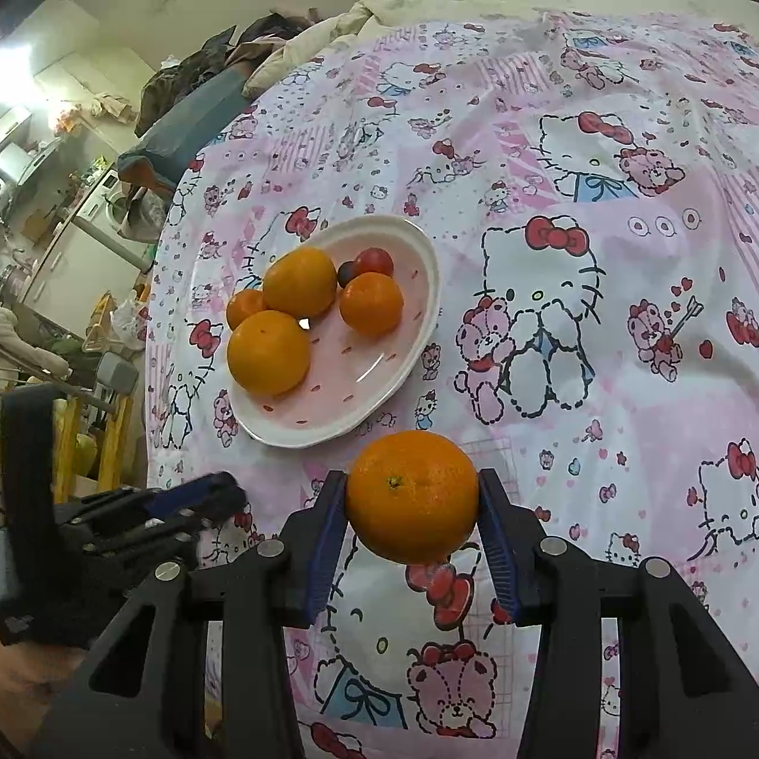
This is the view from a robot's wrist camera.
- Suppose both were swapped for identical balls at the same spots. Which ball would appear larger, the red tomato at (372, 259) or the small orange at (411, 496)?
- the small orange
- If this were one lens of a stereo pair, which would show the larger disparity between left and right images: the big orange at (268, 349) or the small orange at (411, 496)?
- the small orange
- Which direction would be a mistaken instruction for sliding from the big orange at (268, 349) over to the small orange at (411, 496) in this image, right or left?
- left
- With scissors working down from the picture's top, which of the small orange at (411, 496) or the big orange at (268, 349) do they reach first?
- the big orange
